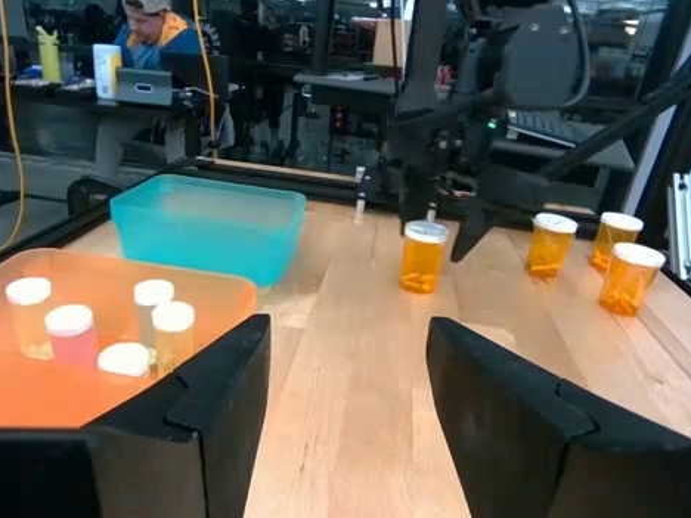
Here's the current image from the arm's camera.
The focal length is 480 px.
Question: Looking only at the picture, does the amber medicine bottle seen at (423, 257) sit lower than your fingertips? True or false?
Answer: False.

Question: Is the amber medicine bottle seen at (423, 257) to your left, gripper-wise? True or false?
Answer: False.

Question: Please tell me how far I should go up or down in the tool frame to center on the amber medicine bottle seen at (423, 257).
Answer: Down: 11.0 cm.

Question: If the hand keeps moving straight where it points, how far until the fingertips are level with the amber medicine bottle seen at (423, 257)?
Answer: Approx. 35.9 cm.

